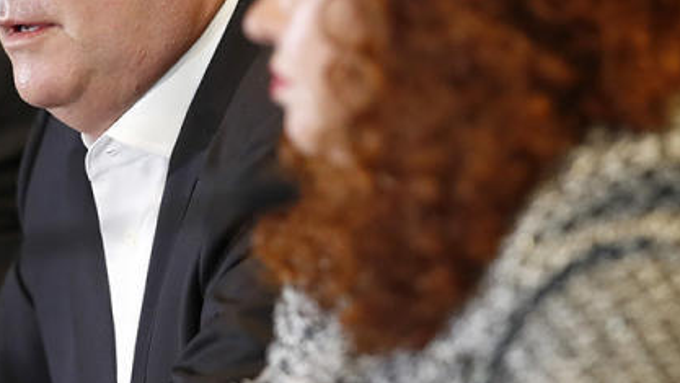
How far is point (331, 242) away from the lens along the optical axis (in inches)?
138

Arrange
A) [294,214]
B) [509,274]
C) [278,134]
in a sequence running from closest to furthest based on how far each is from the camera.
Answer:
[509,274] < [294,214] < [278,134]

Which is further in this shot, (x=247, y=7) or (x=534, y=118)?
(x=247, y=7)

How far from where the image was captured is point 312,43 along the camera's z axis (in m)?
3.48

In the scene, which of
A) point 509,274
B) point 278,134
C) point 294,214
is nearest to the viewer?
point 509,274

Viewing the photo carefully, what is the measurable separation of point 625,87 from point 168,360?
1.62 m

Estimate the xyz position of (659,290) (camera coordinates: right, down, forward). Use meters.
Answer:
(0.23, 0.07, 3.05)

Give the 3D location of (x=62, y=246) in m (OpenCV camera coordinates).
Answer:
(-0.35, 0.07, 5.25)

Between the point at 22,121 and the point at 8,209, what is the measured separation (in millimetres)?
194

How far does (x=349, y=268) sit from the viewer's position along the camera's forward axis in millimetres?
3458

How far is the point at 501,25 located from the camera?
3.27 metres

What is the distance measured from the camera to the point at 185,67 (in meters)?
5.18

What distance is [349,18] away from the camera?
3.41 metres

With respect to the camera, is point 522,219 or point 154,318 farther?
point 154,318

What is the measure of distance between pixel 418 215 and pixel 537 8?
19 centimetres

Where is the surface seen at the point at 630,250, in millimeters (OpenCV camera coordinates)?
(214, 43, 3095)

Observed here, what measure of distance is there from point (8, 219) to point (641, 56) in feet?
11.0

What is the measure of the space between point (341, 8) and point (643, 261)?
466 mm

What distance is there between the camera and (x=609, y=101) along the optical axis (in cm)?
325

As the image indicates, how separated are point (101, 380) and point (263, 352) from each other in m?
0.73

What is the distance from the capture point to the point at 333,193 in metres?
3.48

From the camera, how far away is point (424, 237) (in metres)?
3.30
